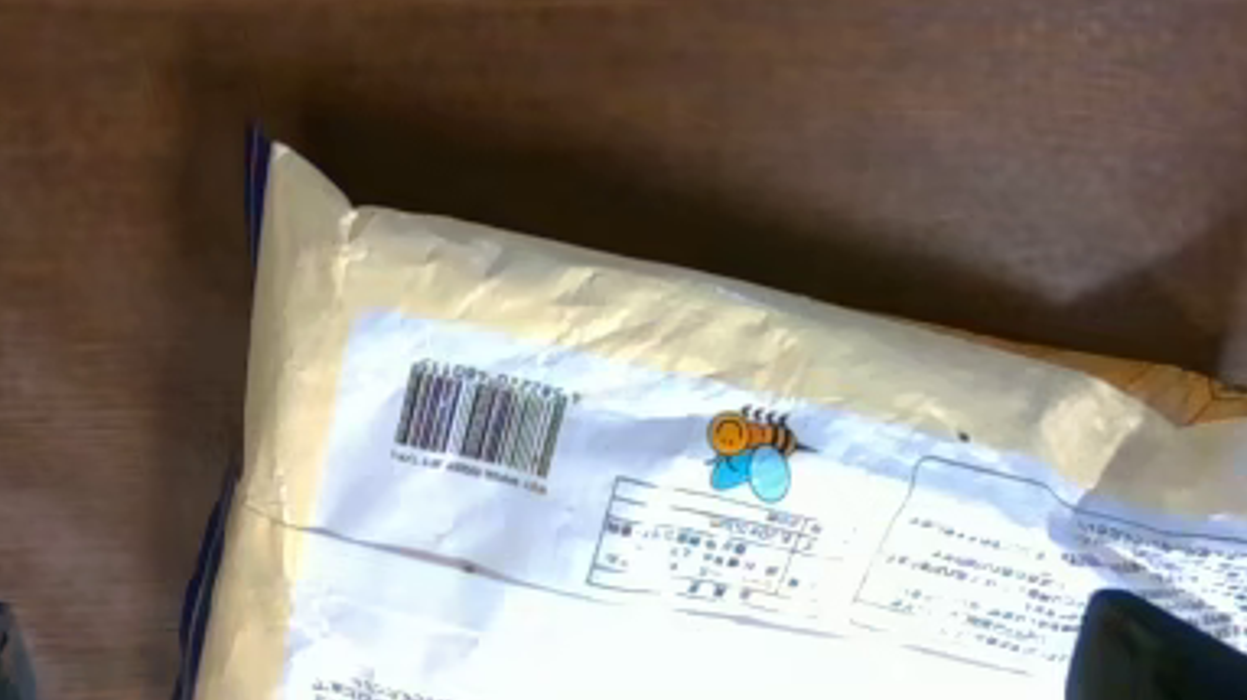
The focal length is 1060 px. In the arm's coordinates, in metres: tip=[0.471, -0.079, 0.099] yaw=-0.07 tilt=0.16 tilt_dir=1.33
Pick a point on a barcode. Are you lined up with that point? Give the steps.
Barcode: pixel (480, 415)
Going straight down, the gripper lands at: (542, 365)
Error right in the picture ≈ -0.010 m
Error up in the picture ≈ -0.008 m
Picture right, in the arm's axes = (cos(yaw), sin(yaw)) = (cos(-0.07), sin(-0.07)) = (0.998, -0.070)
Picture up, in the arm's axes = (-sin(yaw), cos(yaw)) = (0.070, 0.998)
Move = error right × picture right + error up × picture up = -0.010 × (0.998, -0.070) + (-0.008) × (0.070, 0.998) = (-0.011, -0.007) m
New position = tip + move = (0.471, -0.079) + (-0.011, -0.007) = (0.460, -0.086) m
Length of the move = √((-0.011)² + (-0.007)²) = 0.013 m
Lined up (within 0.02 m)? 0.013 < 0.02, so yes
